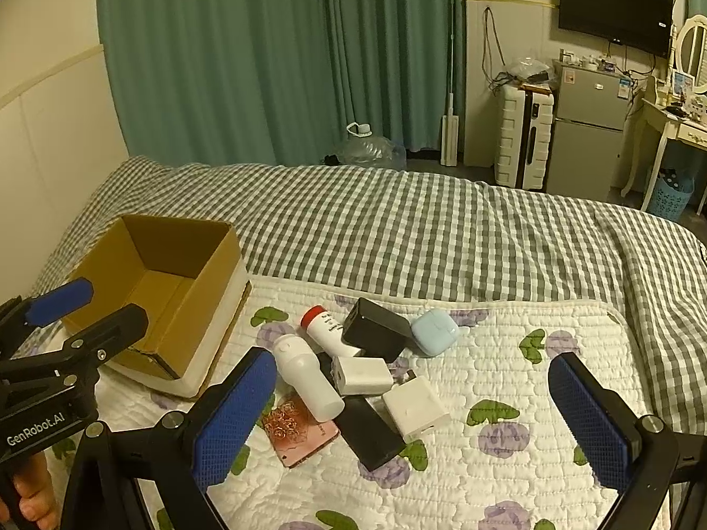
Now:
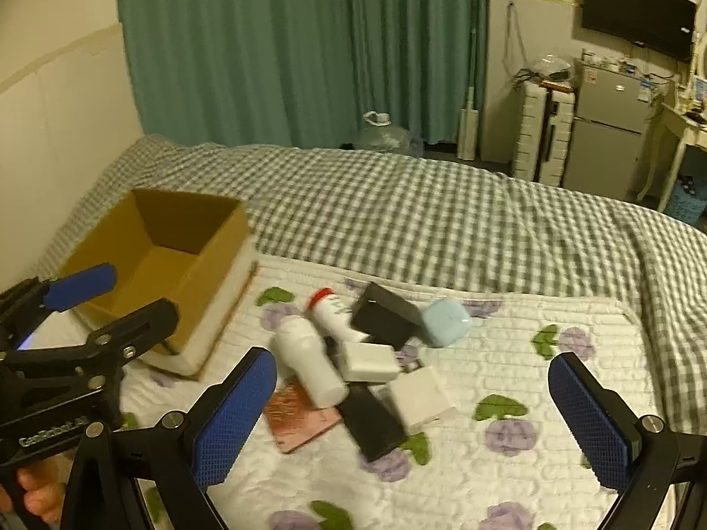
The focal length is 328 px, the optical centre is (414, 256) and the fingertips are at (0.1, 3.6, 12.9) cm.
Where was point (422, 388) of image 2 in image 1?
[415, 397]
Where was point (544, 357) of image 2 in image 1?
[531, 361]
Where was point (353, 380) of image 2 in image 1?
[349, 394]
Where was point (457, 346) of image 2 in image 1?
[447, 355]
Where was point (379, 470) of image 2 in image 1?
[379, 478]
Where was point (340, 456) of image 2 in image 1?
[341, 467]
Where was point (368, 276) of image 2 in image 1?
[358, 291]
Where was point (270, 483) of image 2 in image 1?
[276, 497]
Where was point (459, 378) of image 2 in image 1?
[450, 386]
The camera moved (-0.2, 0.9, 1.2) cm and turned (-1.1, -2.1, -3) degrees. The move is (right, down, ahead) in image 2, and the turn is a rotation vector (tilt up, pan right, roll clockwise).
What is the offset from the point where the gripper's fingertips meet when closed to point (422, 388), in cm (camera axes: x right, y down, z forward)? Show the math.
Same point in image 1: (415, 397)
Lens distortion: small
With the camera's turn undone = (415, 397) rotated by (1.1, 2.1, 3) degrees = (420, 390)
Parallax in x = 420 - 422 = -2 px, too small to triangulate
Depth ~ 27.7 cm
Right of the camera ~ 0.7 cm
Down from the camera ~ 11.7 cm
From the fingertips = (right, down, depth) - fingertips = (0.7, 11.7, 27.7) - (0.1, 3.6, 12.9) = (0.6, 8.1, 14.8) cm
Between the fingers? no
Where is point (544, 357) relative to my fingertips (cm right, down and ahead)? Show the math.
Same point in image 1: (531, 361)
Lens distortion: too large to triangulate
Depth ~ 30.8 cm
Right of the camera ~ 13.4 cm
Down from the camera ~ 10.4 cm
From the fingertips = (right, down, depth) - fingertips = (13.4, 10.4, 30.8) - (0.1, 3.6, 12.9) = (13.3, 6.8, 17.9) cm
Between the fingers? no
